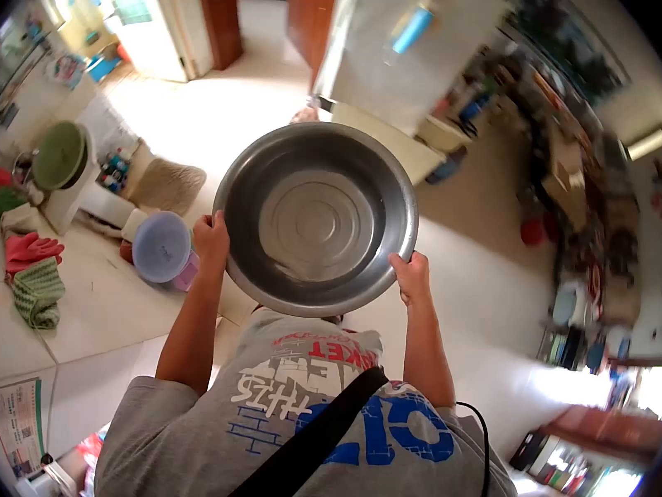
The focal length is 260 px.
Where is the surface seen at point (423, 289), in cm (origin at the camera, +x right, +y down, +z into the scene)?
(16.7, 7.3, 43.5)

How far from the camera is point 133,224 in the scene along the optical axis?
96.5cm

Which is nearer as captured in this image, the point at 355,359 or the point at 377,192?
the point at 355,359

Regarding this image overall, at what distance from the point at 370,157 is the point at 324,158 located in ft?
0.333

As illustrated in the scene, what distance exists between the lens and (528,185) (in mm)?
1653

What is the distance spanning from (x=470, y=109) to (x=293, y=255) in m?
0.903

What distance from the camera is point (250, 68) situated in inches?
58.48

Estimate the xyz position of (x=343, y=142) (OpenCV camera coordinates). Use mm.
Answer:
(29, -232, 524)

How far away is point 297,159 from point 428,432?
540 mm

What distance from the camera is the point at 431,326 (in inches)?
16.00

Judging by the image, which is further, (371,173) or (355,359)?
(371,173)

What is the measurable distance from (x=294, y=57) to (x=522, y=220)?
7.532ft

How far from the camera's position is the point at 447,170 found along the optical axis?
4.706 feet

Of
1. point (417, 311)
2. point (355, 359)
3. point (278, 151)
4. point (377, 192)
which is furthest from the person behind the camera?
point (377, 192)

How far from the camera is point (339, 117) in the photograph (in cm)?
101.3

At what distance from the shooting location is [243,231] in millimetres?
592

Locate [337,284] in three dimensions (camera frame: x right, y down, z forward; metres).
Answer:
(0.015, 0.080, 0.567)

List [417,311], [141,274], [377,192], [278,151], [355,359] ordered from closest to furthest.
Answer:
1. [355,359]
2. [417,311]
3. [278,151]
4. [377,192]
5. [141,274]

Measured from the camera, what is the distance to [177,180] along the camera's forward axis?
1.307 metres

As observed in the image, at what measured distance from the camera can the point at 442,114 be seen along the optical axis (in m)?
0.831

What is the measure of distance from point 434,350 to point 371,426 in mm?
240

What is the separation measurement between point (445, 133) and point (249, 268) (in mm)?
839
